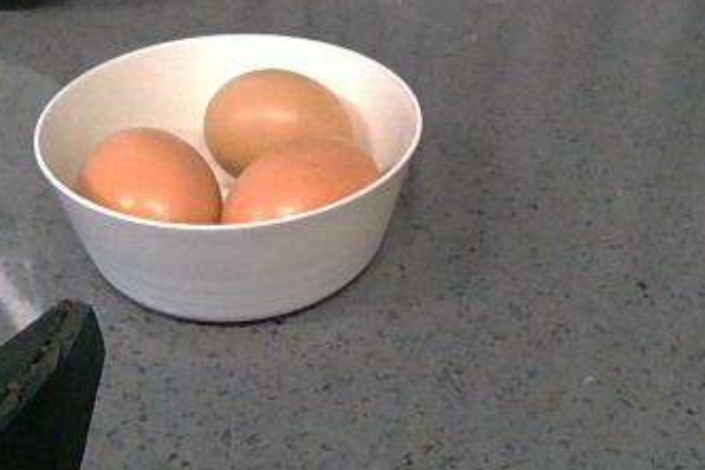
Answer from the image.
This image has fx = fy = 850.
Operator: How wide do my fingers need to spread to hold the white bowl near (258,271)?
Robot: 10.3 cm.
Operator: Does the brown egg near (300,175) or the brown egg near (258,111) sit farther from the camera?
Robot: The brown egg near (258,111).
